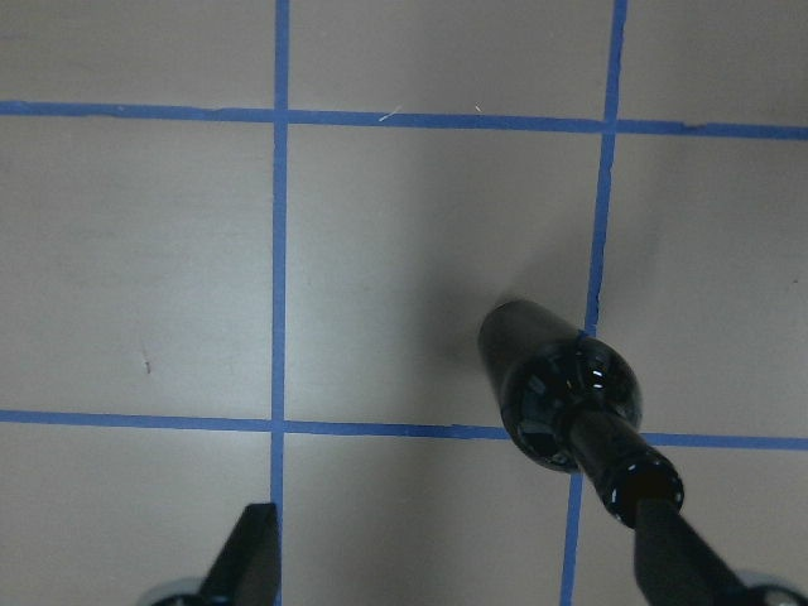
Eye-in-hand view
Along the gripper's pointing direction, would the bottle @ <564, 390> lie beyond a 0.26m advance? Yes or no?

no

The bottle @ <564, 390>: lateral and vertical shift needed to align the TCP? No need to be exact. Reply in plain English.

Needs 0.06m to the right and 0.00m up to point at the bottle @ <564, 390>.

